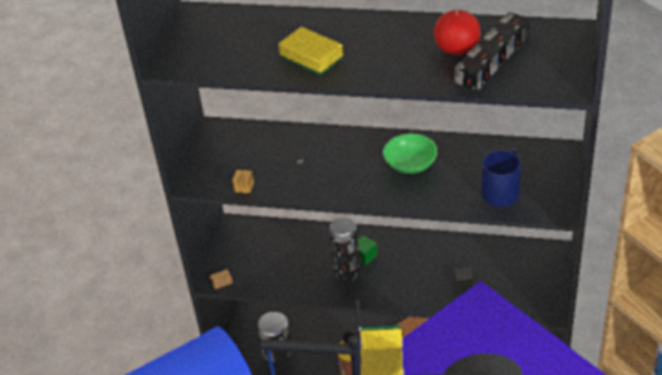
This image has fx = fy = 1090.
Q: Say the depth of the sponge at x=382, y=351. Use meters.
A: 1.6 metres.
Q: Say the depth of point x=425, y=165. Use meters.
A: 2.2 metres.
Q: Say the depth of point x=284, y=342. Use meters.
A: 1.3 metres.
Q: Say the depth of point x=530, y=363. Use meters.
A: 1.8 metres.
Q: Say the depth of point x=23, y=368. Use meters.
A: 2.7 metres.
